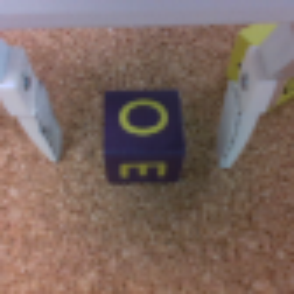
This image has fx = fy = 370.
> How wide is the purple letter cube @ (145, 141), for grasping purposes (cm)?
3.2
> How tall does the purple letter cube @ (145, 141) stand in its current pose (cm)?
3.3
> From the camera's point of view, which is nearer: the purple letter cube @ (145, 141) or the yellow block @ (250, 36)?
purple letter cube
